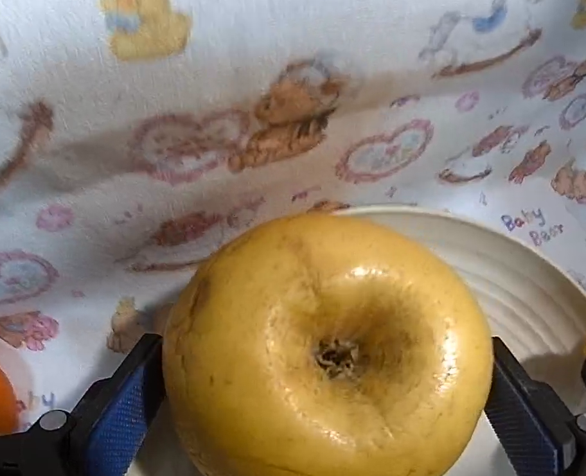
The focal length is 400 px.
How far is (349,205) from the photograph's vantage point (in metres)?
0.155

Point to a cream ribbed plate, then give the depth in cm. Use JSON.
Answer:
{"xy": [532, 288], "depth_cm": 15.1}

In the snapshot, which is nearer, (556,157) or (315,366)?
(315,366)

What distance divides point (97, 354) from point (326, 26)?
0.151 meters

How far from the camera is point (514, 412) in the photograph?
0.077m

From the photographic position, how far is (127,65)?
0.065 metres

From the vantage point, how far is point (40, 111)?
63 mm

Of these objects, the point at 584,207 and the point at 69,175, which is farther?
the point at 584,207

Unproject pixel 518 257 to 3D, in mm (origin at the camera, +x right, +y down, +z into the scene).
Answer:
(98, 9, 152)

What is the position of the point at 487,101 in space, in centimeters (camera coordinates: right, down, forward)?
(6.9, -4.9, 12.3)

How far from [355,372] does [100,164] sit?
7.3 cm

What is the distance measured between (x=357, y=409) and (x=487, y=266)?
11.5 centimetres

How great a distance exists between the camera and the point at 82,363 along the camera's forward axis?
147 millimetres

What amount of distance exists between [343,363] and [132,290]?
0.320ft

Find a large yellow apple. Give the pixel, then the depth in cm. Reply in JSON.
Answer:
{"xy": [326, 366], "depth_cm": 7.9}

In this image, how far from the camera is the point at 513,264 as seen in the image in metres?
0.154

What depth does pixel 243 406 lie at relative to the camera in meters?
0.071

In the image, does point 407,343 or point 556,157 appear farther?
point 556,157

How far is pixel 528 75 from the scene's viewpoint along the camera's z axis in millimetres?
115
